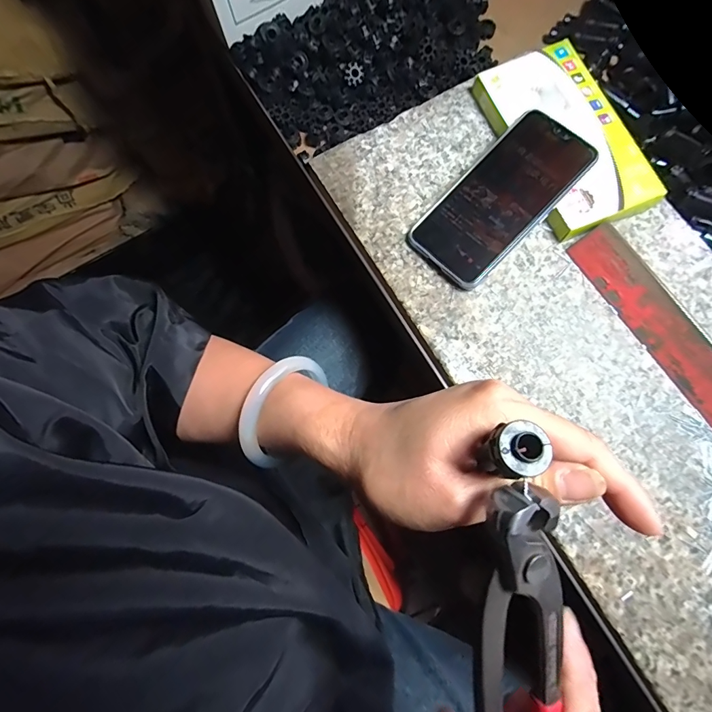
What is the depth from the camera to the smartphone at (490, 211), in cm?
33.7
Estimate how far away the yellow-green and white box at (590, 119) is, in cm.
35.8
